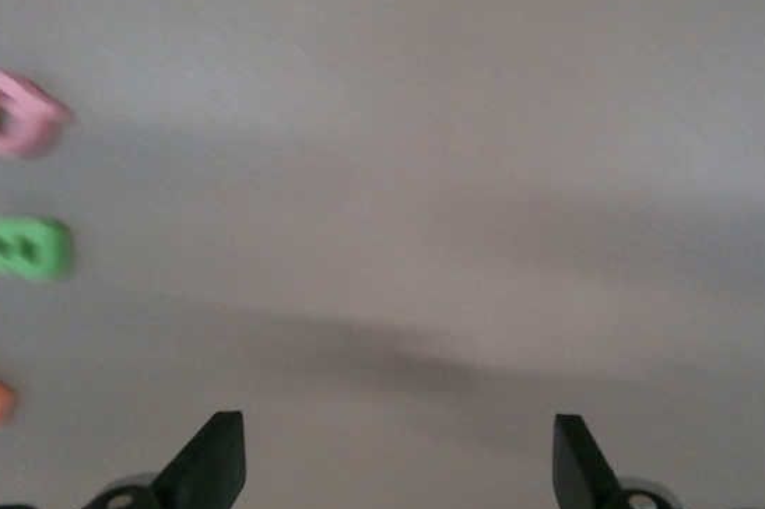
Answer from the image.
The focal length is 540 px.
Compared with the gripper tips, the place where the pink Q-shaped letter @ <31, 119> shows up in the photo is higher.
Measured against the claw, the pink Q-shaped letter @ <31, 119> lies left.
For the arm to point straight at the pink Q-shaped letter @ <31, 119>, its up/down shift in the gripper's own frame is 10.6cm up.
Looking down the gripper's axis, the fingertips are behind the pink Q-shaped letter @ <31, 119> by 6.1cm.
